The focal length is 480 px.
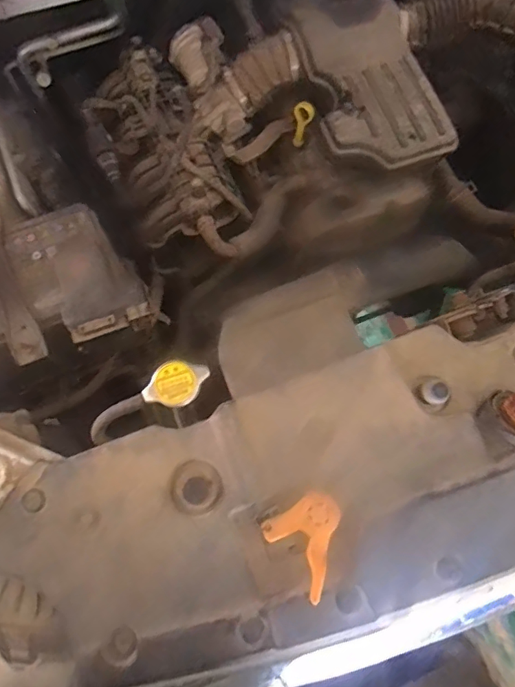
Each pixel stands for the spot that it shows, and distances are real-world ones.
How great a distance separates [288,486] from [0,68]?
0.746 metres

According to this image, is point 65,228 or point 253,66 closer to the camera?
point 65,228

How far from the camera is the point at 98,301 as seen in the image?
1.653 feet

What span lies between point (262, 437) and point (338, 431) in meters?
0.067

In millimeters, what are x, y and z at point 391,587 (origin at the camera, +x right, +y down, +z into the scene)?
(107, 196, 389)

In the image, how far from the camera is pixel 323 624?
1.270ft

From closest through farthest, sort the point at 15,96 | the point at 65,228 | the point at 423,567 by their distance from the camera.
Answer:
the point at 423,567 → the point at 65,228 → the point at 15,96

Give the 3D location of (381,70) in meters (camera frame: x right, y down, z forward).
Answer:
(0.157, -0.347, 0.614)

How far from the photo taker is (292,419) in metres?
0.434

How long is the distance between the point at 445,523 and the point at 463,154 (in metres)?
0.745

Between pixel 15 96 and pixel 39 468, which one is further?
pixel 15 96

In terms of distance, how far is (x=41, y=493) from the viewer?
0.412 metres

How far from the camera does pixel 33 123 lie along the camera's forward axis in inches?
32.19

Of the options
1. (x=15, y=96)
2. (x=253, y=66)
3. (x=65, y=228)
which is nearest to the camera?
(x=65, y=228)

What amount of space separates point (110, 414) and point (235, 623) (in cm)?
20.7

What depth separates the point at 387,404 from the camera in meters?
0.436

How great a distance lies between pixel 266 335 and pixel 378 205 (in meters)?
0.302

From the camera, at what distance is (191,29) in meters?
0.627

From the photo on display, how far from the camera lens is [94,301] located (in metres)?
0.504

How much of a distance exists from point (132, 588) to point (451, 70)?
3.380ft

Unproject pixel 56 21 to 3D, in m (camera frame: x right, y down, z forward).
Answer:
(-0.277, -0.443, 0.667)

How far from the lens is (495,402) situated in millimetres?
426

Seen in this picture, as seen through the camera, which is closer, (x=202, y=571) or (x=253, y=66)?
(x=202, y=571)
